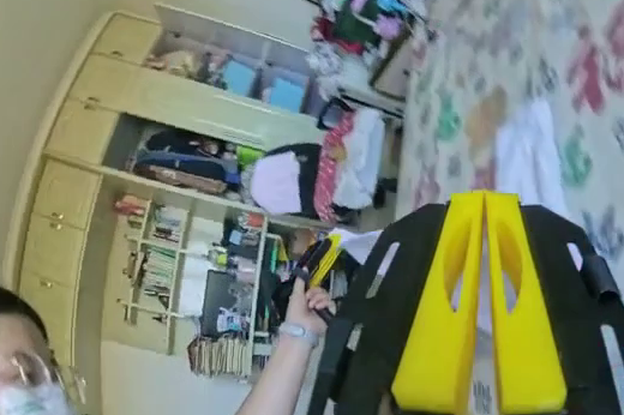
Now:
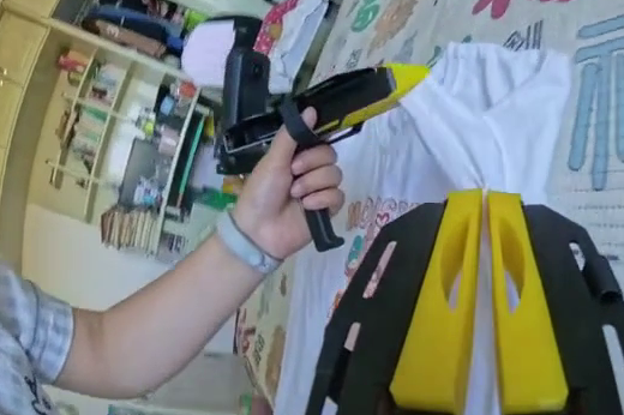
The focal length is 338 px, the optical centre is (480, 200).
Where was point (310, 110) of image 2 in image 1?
moved
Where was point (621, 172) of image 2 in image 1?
out of view
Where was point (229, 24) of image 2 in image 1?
[290, 154]
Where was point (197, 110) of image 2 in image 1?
[269, 238]
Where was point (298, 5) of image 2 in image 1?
[355, 126]
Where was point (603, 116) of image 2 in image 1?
out of view
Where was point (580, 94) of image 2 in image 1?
out of view
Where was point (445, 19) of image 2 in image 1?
[546, 119]
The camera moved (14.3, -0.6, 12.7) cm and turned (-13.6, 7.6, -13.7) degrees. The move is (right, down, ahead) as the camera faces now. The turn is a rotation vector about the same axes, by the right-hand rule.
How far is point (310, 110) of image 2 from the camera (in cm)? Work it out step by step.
In image 1: it moved, so can't triangulate
Depth ~ 22.9 cm
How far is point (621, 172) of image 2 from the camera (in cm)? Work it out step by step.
In image 1: out of view, so can't triangulate
Depth ~ 22.5 cm
